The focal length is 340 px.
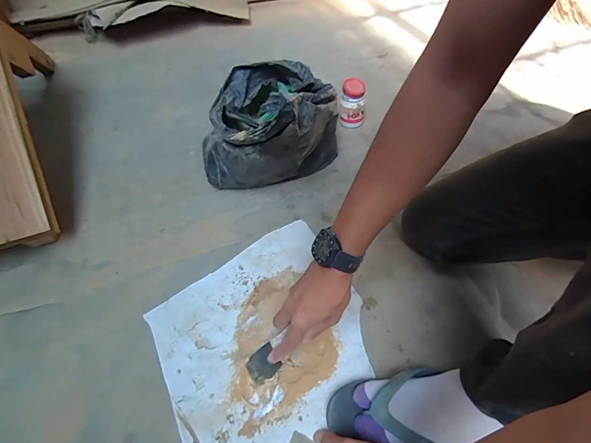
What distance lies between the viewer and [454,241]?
46.2 cm

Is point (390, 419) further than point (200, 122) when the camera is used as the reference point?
No

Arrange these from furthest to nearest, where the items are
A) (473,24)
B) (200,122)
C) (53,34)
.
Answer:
(53,34), (200,122), (473,24)

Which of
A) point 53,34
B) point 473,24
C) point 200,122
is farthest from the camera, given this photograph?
point 53,34

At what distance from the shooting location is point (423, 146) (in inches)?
13.03

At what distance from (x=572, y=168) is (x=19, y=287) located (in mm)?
830

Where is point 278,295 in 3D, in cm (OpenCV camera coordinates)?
(-2.5, 12.0, 55.2)

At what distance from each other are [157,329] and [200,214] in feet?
0.761

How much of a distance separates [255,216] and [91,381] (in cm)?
34.9

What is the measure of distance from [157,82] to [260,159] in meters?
0.608

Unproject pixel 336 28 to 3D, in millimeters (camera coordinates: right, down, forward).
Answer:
(149, -686, 1190)

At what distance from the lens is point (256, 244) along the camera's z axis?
61.3cm

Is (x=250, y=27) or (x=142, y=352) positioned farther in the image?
(x=250, y=27)

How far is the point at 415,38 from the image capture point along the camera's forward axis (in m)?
1.074

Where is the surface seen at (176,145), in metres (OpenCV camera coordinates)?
(-0.275, -0.178, 0.829)

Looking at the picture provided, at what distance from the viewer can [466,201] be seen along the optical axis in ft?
1.514

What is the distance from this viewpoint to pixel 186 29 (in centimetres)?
114.4

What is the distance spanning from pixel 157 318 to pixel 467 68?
530 millimetres

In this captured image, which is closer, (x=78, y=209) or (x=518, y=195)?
(x=518, y=195)

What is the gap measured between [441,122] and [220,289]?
0.416 meters

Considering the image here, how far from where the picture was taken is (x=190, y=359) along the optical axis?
0.500 metres

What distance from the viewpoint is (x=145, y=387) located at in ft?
1.612

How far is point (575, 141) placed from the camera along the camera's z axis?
38.6 centimetres
